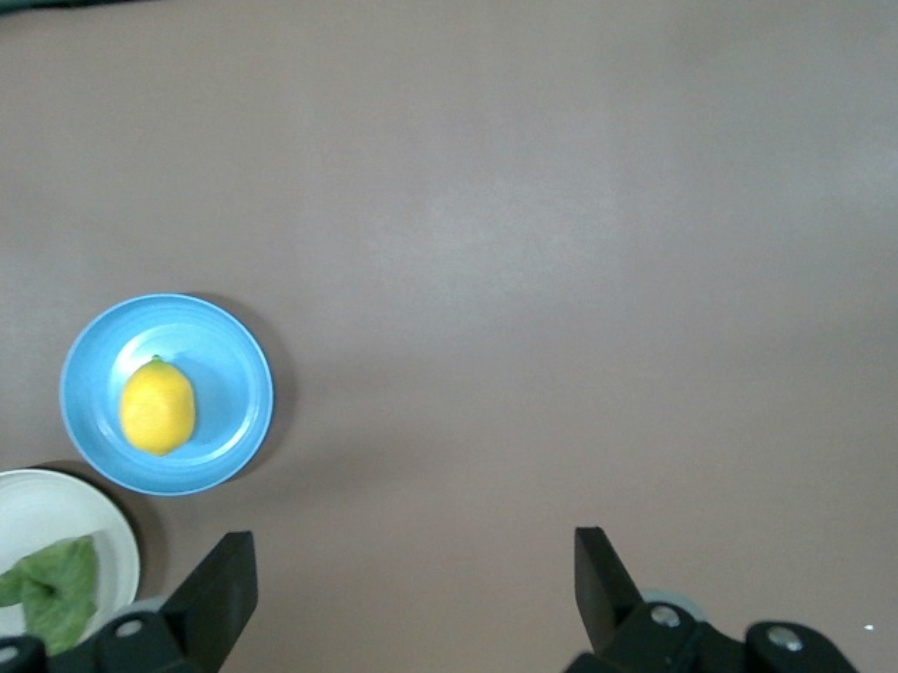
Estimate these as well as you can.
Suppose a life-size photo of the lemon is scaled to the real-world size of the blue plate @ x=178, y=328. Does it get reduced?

No

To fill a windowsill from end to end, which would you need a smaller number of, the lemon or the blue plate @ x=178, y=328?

The blue plate

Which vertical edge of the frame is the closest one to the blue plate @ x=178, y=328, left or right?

Left

